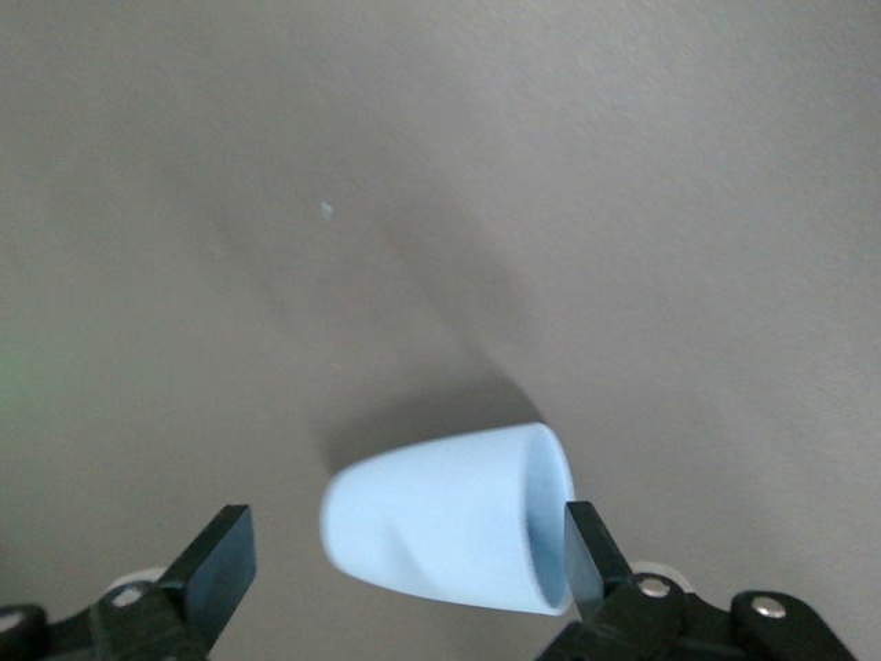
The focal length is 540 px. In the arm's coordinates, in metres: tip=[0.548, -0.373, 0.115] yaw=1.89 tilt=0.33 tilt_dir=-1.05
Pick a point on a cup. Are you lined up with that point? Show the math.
Cup: at (448, 519)
Spot straight below the gripper: (470, 459)
Gap right in the image ≈ -0.005 m
Gap up in the image ≈ -0.021 m
Image right, in the arm's axes = (cos(yaw), sin(yaw)) = (cos(1.89), sin(1.89)) = (-0.314, 0.949)
Image up, in the arm's axes = (-sin(yaw), cos(yaw)) = (-0.949, -0.314)
Move = gap right × image right + gap up × image up = -0.005 × (-0.314, 0.949) + (-0.021) × (-0.949, -0.314) = (0.021, 0.002) m
Goal = tip + move = (0.548, -0.373) + (0.021, 0.002) = (0.569, -0.371) m
Distance to move = √(0.021² + 0.002²) = 0.021 m
Lined up (within 0.02 m)? 0.021 ≥ 0.02, so no
